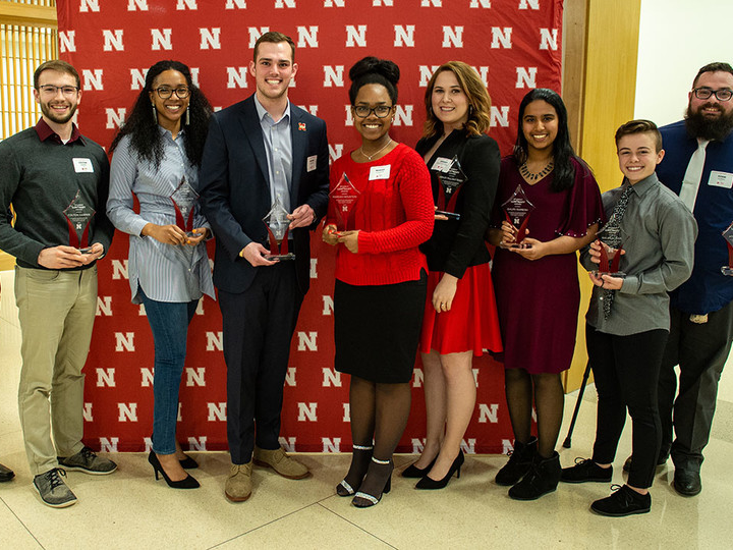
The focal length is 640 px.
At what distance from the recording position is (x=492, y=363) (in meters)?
3.62

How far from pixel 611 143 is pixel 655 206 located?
1874 mm

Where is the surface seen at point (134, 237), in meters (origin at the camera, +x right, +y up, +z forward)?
(-1.08, 0.17, 2.94)

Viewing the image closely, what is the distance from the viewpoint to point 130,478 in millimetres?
3237

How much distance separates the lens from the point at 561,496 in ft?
10.5

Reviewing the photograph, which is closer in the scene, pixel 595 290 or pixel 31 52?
pixel 595 290

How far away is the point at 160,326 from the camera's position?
2.99m

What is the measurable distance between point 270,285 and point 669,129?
2118 mm

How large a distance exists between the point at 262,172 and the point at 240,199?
0.51ft

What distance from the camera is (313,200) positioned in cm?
298

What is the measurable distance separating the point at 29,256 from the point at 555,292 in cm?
234

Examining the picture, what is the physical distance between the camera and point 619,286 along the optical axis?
9.27ft

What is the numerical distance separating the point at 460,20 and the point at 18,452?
3.35 metres

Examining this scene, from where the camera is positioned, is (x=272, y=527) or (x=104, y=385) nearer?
(x=272, y=527)

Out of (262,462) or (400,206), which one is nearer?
(400,206)

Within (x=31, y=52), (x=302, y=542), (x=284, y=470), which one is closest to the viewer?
(x=302, y=542)

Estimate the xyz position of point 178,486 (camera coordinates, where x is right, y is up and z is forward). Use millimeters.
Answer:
(-934, -1051, 3144)

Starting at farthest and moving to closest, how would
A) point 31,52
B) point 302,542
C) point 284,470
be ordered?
1. point 31,52
2. point 284,470
3. point 302,542

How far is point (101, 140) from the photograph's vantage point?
331 centimetres

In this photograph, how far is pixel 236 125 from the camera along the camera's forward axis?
288 centimetres

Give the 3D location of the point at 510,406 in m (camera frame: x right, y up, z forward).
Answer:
(0.70, -0.65, 3.22)

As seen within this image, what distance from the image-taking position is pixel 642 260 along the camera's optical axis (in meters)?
2.91

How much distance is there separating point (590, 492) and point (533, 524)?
19.2 inches
